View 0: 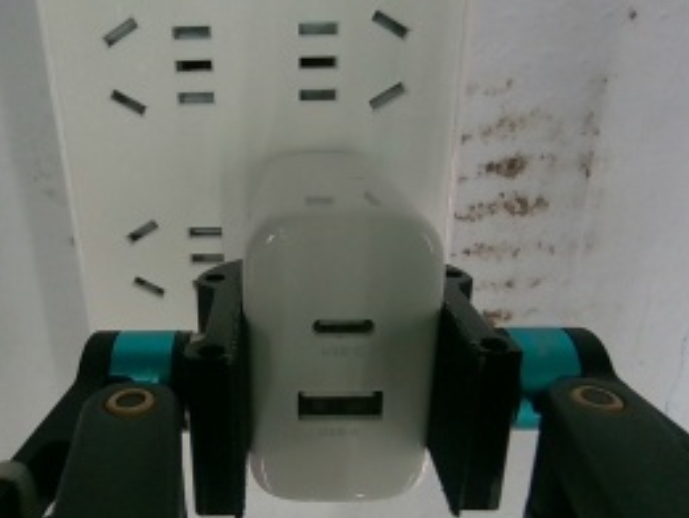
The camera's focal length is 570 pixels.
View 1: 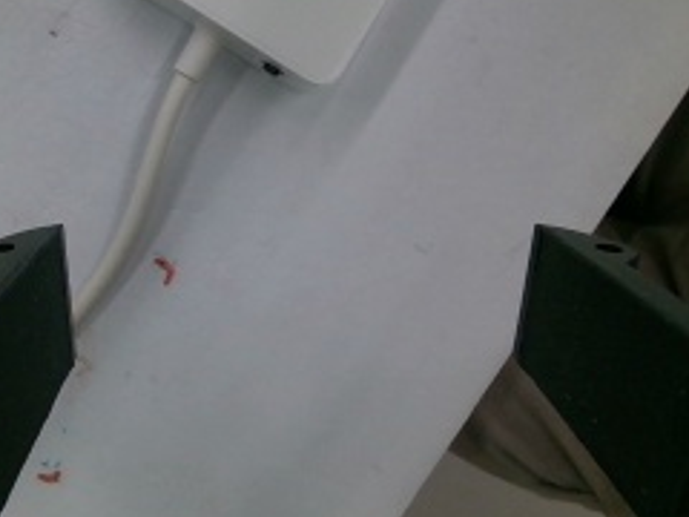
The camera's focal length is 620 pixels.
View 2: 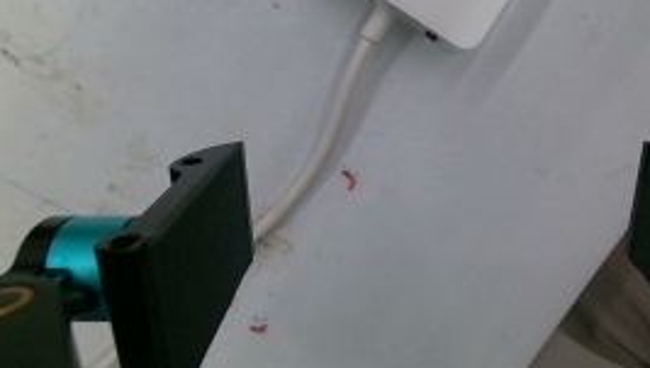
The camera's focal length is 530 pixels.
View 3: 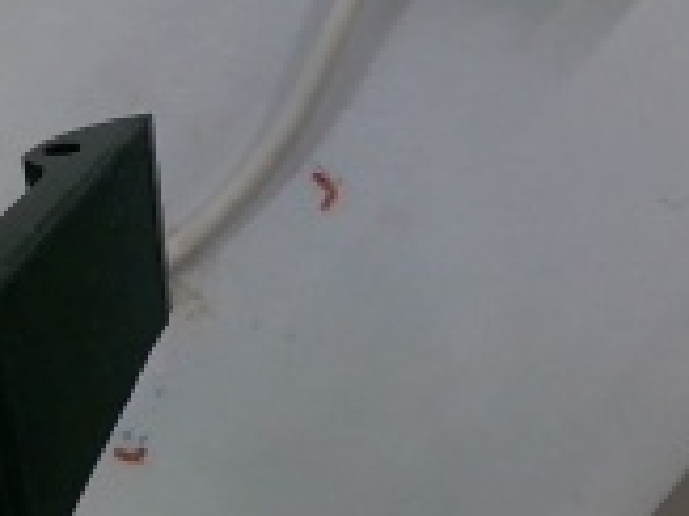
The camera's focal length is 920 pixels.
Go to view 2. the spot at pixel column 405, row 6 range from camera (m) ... 0.227
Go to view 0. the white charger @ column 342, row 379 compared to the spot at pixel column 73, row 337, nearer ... white charger @ column 342, row 379
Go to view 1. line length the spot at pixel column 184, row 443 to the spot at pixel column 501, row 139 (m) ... 0.175
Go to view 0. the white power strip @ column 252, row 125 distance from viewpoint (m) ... 0.119
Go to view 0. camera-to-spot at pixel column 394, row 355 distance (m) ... 0.089
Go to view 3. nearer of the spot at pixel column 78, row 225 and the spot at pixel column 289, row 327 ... spot at pixel column 78, row 225
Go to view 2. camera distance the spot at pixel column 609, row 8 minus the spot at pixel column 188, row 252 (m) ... 0.164
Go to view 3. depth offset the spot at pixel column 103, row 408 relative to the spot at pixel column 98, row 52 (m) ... -0.153
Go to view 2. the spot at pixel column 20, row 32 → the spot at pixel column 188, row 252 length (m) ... 0.237
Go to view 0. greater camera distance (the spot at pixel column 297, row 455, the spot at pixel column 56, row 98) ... spot at pixel column 56, row 98
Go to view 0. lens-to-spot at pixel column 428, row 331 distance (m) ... 0.089
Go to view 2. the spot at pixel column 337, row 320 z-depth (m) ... 0.292
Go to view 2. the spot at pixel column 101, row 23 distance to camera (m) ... 0.266
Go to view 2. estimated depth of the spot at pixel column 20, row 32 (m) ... 0.269
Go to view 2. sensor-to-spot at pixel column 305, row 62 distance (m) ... 0.263
